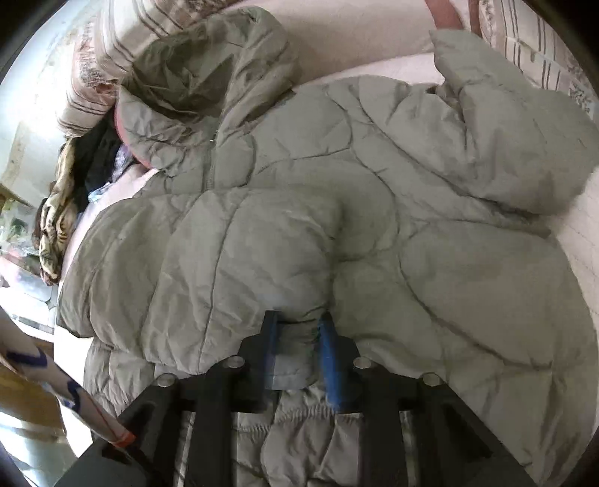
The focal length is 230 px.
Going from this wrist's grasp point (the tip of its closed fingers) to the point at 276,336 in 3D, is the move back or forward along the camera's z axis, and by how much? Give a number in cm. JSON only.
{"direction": "back", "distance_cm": 2.1}

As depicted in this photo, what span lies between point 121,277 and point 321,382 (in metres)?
0.170

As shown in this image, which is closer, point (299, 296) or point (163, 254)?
point (299, 296)

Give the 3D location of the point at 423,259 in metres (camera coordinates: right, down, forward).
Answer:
(0.073, 0.000, 0.118)

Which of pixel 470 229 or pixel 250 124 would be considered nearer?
pixel 470 229

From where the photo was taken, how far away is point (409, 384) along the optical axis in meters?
0.066

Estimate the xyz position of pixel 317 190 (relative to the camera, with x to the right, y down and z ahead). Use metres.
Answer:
(0.015, -0.048, 0.156)

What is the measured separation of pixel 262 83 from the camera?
219 mm

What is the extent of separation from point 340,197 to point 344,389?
12.8cm

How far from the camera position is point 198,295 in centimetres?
13.4

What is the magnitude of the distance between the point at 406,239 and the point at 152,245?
0.644 ft

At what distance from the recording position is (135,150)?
27.2cm

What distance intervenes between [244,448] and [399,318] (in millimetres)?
118

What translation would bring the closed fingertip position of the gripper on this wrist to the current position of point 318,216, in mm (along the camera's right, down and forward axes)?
(12, -61, 1)

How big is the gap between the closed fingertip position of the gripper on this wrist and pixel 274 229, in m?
0.055

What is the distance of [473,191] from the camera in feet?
0.369

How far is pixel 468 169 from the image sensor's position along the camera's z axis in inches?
4.27

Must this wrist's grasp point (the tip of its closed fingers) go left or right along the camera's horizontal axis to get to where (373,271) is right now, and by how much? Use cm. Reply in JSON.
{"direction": "right", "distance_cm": 4.4}

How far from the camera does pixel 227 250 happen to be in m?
0.136

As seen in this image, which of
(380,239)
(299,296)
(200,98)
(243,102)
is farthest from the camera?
(200,98)

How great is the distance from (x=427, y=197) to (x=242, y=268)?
128mm

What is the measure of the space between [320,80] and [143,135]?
299 millimetres

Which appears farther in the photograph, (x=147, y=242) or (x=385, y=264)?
(x=147, y=242)

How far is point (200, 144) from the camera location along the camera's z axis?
0.843ft

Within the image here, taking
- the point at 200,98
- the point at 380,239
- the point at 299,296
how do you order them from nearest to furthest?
the point at 299,296, the point at 380,239, the point at 200,98

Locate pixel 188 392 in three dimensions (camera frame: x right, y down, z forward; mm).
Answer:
(-37, 47, 64)

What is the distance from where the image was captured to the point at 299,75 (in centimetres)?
23.8
